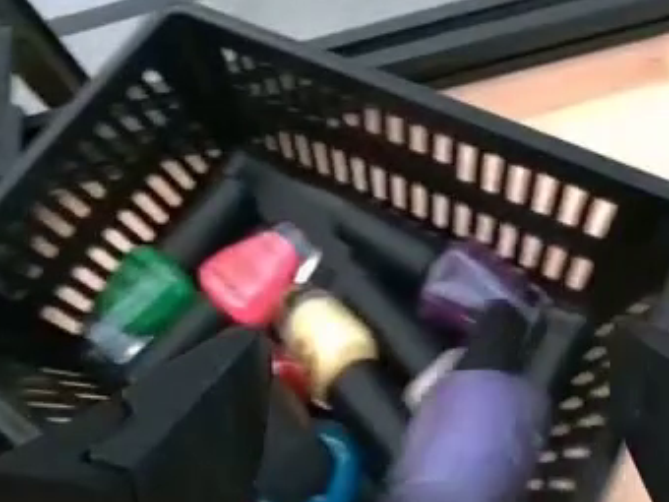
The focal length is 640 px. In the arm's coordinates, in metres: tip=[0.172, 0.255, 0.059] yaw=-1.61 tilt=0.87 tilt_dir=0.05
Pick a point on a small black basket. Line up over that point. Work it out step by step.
Small black basket: pixel (333, 260)
Going straight down, the gripper lands at: (441, 377)
Gap right in the image ≈ -0.030 m
Gap up in the image ≈ 0.044 m
Image right, in the arm's axes = (cos(yaw), sin(yaw)) = (cos(-1.61), sin(-1.61)) = (-0.039, -0.999)
Image up, in the arm's axes = (-sin(yaw), cos(yaw)) = (0.999, -0.039)
Move = gap right * image right + gap up * image up = -0.030 * (-0.039, -0.999) + 0.044 * (0.999, -0.039) = (0.045, 0.028) m
New position = tip + move = (0.172, 0.255) + (0.045, 0.028) = (0.217, 0.283) m
Distance to move = sqrt(0.045^2 + 0.028^2) = 0.053 m
Lined up already (within 0.02 m)? 0.053 >= 0.02, so no
